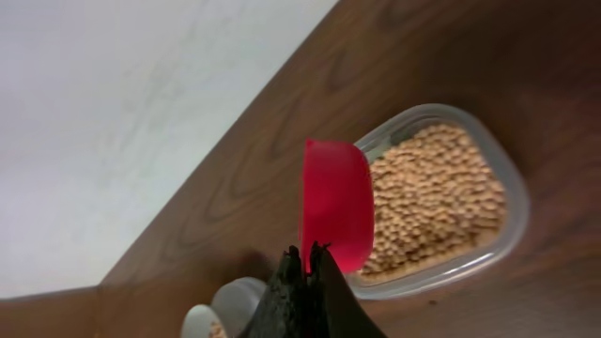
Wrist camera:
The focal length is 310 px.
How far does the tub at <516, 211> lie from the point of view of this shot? 0.174 metres
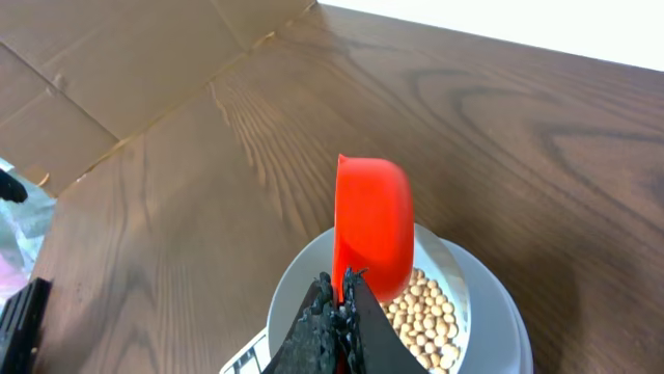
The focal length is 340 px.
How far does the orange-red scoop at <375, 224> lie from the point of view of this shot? 0.111 metres
